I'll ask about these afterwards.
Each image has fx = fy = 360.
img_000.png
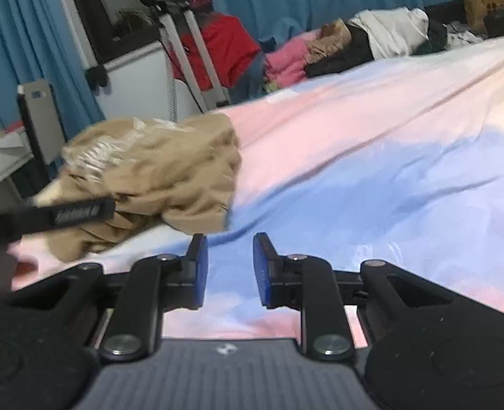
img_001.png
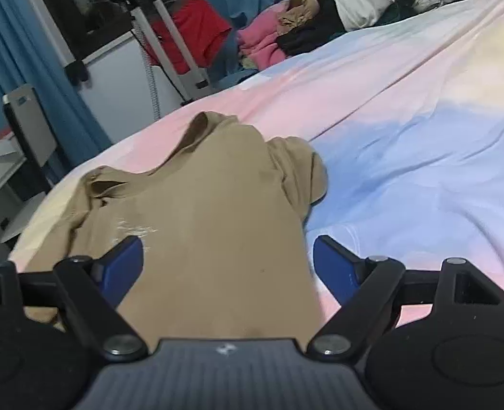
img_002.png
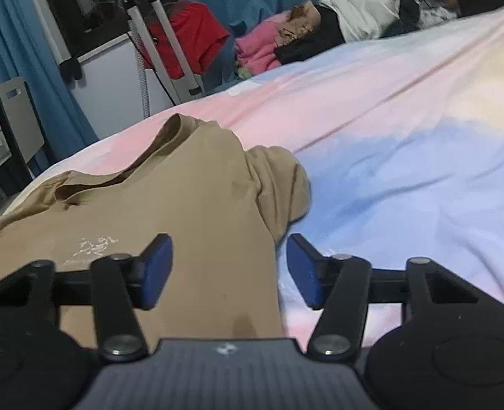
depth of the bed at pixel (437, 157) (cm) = 31.0
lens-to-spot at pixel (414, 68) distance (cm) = 46.0
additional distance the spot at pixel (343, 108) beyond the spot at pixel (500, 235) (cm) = 22.6
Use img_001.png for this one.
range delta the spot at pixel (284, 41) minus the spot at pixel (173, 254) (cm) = 84.0
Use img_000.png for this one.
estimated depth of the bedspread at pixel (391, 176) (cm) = 33.6
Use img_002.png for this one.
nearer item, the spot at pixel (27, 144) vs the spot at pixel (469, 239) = spot at pixel (469, 239)
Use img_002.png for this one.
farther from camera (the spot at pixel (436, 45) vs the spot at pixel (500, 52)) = spot at pixel (436, 45)
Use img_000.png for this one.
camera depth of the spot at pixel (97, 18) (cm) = 161.7
